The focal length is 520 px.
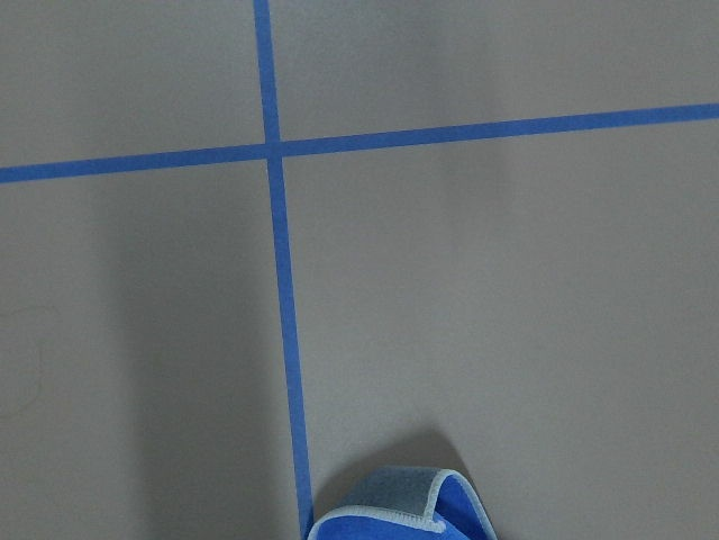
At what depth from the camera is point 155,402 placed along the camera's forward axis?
35.0 cm

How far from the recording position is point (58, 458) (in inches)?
13.87

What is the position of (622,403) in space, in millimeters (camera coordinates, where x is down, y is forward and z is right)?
(91, 349, 176)

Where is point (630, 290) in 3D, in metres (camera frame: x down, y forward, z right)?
(0.015, 0.346, 0.180)

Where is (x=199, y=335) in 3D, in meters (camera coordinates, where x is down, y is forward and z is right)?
(0.045, 0.348, -0.108)

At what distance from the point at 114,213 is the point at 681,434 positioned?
409 millimetres

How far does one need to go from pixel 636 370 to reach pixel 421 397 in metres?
0.14

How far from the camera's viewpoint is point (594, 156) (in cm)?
34.2

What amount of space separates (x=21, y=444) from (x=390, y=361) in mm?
257

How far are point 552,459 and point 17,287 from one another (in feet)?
1.24

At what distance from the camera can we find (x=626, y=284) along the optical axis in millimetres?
346

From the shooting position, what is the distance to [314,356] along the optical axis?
1.145 feet

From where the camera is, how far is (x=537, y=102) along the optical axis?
341 mm

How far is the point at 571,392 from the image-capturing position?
1.146 ft

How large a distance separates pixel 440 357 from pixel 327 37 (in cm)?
22.3

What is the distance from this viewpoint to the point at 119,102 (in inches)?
13.42

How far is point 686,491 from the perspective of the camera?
352mm

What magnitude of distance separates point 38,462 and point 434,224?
31.3cm
